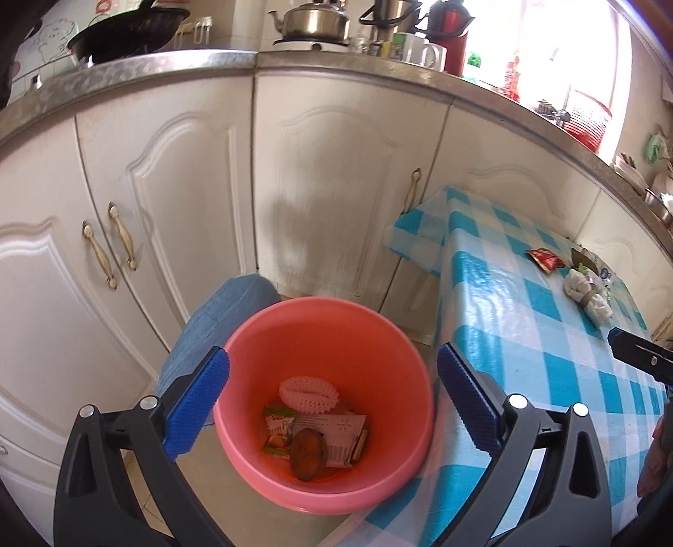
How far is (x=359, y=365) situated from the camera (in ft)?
1.110

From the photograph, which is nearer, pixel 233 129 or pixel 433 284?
pixel 233 129

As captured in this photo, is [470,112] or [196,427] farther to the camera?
[470,112]

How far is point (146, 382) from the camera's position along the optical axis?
440mm

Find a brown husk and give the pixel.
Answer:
(308, 453)

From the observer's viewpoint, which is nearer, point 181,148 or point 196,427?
point 196,427

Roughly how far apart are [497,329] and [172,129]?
0.529 m

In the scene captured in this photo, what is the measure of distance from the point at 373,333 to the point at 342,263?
42.6cm

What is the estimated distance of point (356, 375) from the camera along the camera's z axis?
0.355 metres

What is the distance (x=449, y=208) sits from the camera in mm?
376

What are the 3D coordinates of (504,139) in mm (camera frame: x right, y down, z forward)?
(333, -264, 367)

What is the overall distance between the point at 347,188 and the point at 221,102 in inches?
13.42

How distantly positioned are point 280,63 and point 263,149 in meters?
0.221

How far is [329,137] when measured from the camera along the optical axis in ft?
1.631

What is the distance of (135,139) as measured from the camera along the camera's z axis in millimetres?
265

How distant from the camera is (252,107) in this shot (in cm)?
49.6

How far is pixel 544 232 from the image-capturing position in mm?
398

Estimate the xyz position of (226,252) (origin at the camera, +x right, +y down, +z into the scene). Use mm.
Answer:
(-280, -61, 639)
